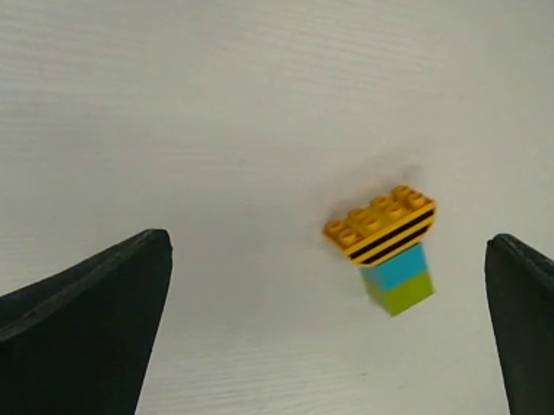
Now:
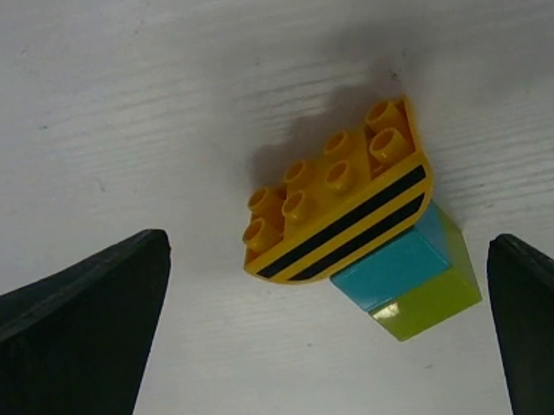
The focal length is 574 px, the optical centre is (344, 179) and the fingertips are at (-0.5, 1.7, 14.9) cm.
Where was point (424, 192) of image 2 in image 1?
[430, 223]
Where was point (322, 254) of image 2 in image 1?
[378, 250]
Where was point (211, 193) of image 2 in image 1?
[307, 222]
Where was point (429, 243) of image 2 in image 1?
[422, 253]
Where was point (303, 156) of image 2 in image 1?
[362, 207]
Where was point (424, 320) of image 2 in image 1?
[405, 304]
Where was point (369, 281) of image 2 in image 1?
[391, 271]
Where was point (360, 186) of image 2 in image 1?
[404, 215]
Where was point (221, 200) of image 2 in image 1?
[308, 227]
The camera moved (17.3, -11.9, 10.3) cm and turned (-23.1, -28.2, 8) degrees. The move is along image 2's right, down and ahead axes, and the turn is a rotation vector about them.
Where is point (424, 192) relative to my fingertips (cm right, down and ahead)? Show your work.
Same point in image 1: (430, 223)
Lens distortion: small
Without the rotation = (430, 223) rotated by (23.1, 28.2, -8) degrees = (782, -81)
Parallax in x = 782 - 424 = 358 px
Pixels from centre = 782 - 344 = 438 px
Depth = (focal length · move right - pixels from centre · move ahead) / parallax = (574 · 17.3 - 438 · 10.3) / 358 = (9930.2 - 4511.4) / 358 = 5418.8 / 358 = 15.1 cm
Right of the camera = (x - centre x) · depth / focal length = (424 - 344) · 15.1 / 574 = 2.1 cm
Down from the camera = (y - centre y) · depth / focal length = (192 - 179) · 15.1 / 574 = 0.3 cm
Offset = (right, down, depth) - fingertips = (2.1, 0.3, 15.1) - (-0.5, 1.7, 14.9) = (2.6, -1.4, 0.2) cm
Would the fingertips close on that exact spot? maybe
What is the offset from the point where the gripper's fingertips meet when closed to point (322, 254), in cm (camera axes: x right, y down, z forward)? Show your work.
Same point in image 1: (378, 250)
Lens distortion: small
Without the rotation = (378, 250) rotated by (23.1, 28.2, -8) degrees = (702, -30)
Parallax in x = 702 - 322 = 380 px
Pixels from centre = 702 - 344 = 358 px
Depth = (focal length · move right - pixels from centre · move ahead) / parallax = (574 · 17.3 - 358 · 10.3) / 380 = (9930.2 - 3687.4) / 380 = 6242.8 / 380 = 16.4 cm
Right of the camera = (x - centre x) · depth / focal length = (322 - 344) · 16.4 / 574 = -0.6 cm
Down from the camera = (y - centre y) · depth / focal length = (254 - 179) · 16.4 / 574 = 2.1 cm
Offset = (right, down, depth) - fingertips = (-0.6, 2.1, 16.4) - (-0.5, 1.7, 14.9) = (-0.1, 0.4, 1.5) cm
Would the fingertips close on that exact spot? maybe
